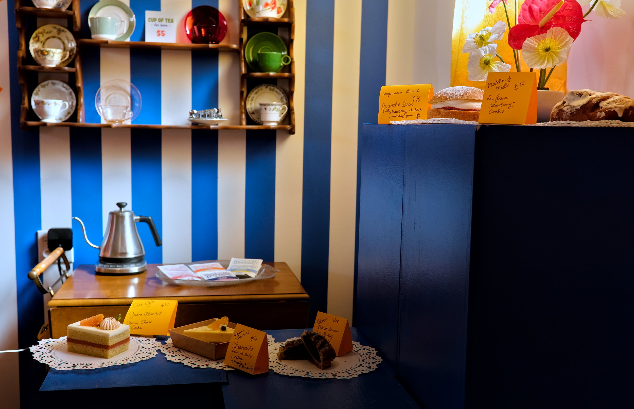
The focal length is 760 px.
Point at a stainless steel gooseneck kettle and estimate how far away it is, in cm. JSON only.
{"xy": [122, 243], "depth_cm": 215.2}
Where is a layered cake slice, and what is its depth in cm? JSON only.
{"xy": [98, 337], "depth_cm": 141.1}
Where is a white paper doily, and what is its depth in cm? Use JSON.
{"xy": [86, 362], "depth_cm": 139.2}
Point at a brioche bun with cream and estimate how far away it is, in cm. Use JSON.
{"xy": [456, 103], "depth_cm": 132.7}
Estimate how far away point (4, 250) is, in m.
2.253
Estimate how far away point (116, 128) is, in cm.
228.6
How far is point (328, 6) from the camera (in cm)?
238.2
